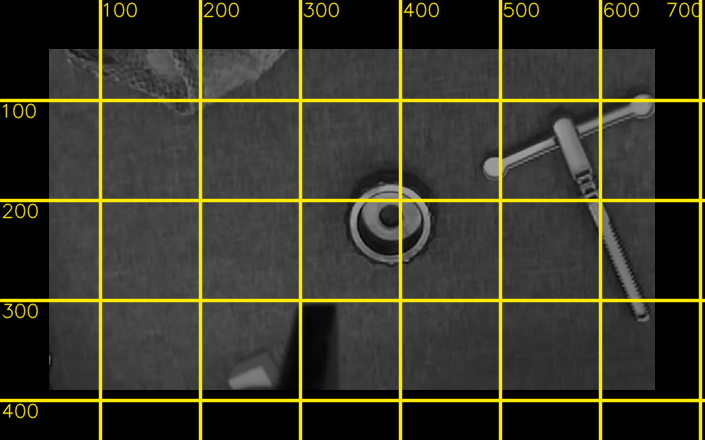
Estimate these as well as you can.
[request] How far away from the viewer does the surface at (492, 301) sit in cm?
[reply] 57.5 centimeters
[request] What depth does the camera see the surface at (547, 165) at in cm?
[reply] 54.6 centimeters
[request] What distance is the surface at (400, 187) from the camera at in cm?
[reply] 53.8 centimeters
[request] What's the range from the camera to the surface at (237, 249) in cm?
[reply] 58.3 centimeters
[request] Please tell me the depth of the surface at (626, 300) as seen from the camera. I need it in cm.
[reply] 55.2 centimeters
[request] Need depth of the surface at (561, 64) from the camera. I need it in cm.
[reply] 52.8 centimeters
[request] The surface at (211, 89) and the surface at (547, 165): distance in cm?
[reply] 21.8 centimeters
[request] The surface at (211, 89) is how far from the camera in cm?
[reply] 52.9 centimeters
